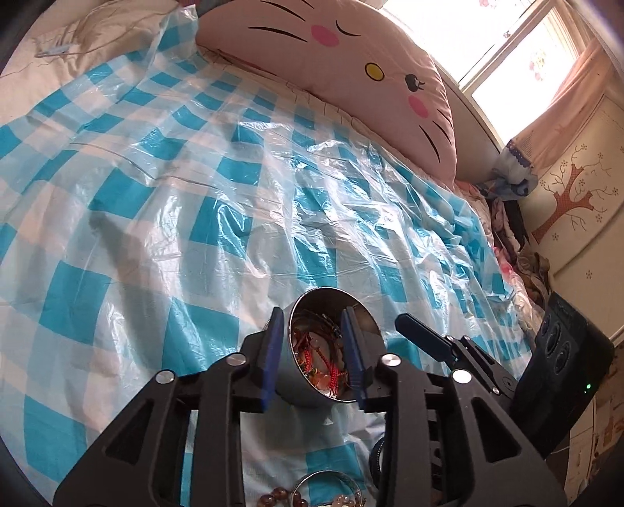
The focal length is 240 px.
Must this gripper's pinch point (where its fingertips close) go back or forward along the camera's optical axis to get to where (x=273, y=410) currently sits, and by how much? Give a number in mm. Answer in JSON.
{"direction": "forward", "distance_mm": 24}

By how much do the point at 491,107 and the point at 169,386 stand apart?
1647 mm

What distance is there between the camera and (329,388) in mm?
184

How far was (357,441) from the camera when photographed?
0.169 meters

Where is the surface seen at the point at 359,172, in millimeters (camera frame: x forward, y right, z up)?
(480, 104, 173)

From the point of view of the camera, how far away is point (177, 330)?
140 mm

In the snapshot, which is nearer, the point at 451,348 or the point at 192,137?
the point at 451,348

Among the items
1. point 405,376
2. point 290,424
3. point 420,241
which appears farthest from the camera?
point 420,241

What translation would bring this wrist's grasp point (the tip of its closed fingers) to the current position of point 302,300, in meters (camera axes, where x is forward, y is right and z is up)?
(0.055, -0.006, -0.001)

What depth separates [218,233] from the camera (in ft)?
0.676

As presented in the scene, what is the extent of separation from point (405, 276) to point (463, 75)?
1359 millimetres

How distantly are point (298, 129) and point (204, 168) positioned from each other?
331 mm

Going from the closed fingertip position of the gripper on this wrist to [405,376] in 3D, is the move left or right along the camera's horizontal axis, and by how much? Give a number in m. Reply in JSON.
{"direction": "right", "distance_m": 0.031}

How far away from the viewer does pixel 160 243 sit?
165 mm

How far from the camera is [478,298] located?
0.464 m

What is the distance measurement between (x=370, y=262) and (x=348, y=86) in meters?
0.625

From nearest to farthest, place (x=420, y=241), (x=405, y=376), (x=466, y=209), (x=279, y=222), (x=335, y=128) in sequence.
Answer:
(x=405, y=376) < (x=279, y=222) < (x=420, y=241) < (x=335, y=128) < (x=466, y=209)

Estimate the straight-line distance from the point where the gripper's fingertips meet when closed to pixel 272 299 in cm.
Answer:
9.0

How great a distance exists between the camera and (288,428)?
0.493 feet

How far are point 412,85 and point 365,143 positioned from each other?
12.67 inches

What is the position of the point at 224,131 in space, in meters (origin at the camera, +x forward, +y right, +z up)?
(0.343, -0.141, 0.203)

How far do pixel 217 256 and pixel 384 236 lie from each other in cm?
26.5

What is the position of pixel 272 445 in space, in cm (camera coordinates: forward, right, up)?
(13.4, -2.8, -14.0)

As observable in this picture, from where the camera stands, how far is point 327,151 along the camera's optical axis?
1.594 feet

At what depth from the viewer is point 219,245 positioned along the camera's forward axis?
0.201 meters

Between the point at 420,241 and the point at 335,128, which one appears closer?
the point at 420,241

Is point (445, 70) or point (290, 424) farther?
point (445, 70)
